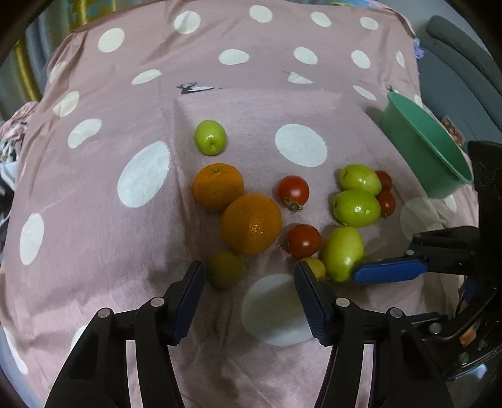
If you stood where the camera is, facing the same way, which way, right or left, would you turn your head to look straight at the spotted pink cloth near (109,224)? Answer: Left
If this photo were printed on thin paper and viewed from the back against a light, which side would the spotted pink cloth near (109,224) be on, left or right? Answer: Right
